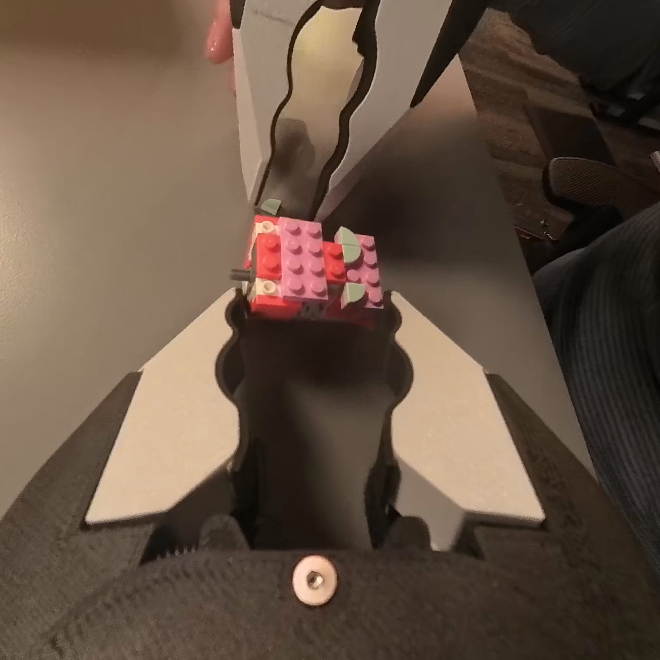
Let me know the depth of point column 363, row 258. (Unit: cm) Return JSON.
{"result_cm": 14.4}
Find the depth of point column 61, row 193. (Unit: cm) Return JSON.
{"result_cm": 14.4}
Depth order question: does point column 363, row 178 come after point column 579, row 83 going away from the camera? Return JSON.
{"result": false}
